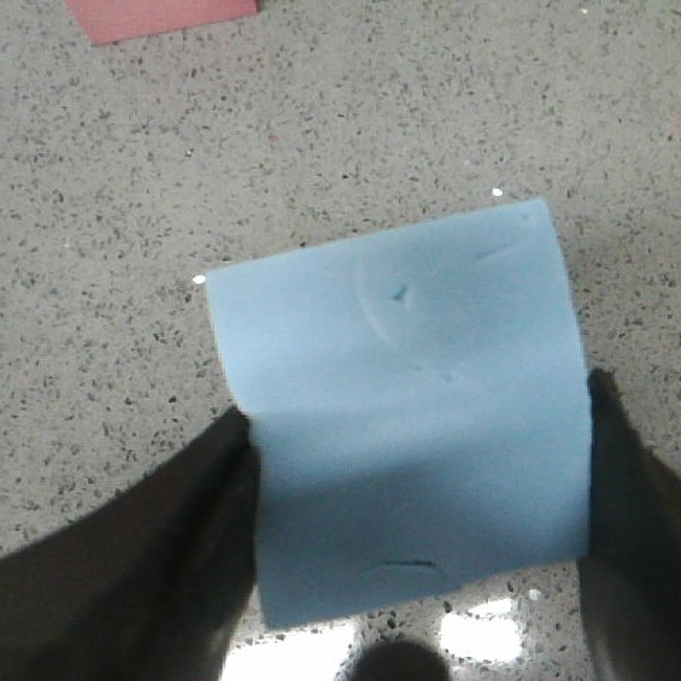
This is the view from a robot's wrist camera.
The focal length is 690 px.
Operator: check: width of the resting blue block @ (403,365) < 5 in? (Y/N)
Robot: Y
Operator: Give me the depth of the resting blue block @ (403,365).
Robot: about 10.7 cm
